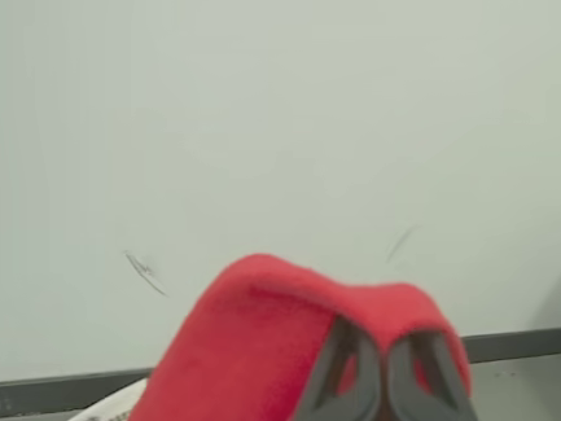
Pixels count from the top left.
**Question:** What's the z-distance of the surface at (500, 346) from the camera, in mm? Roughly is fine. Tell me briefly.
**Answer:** 804 mm.

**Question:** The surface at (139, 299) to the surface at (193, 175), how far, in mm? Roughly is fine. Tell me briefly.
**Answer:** About 154 mm.

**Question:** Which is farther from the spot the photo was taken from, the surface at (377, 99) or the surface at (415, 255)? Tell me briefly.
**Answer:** The surface at (415, 255), by depth.

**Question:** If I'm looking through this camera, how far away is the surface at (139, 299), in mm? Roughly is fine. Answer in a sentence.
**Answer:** That's 672 mm.

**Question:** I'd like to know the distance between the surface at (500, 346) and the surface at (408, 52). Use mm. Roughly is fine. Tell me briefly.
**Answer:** Straight line: 441 mm.

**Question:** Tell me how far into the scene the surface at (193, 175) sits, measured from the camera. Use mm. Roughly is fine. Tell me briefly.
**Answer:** About 600 mm from the camera.

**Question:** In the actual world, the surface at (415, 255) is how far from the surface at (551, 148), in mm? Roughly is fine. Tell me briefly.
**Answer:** Around 186 mm.

